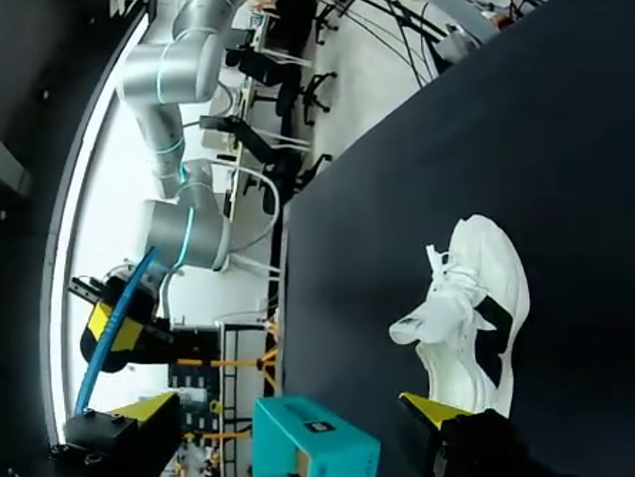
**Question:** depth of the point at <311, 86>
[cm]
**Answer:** 302.3 cm

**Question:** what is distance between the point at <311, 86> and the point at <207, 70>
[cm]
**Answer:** 294.2 cm

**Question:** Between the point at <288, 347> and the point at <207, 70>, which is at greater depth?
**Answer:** The point at <288, 347>

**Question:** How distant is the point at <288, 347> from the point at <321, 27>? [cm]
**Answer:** 404.8 cm

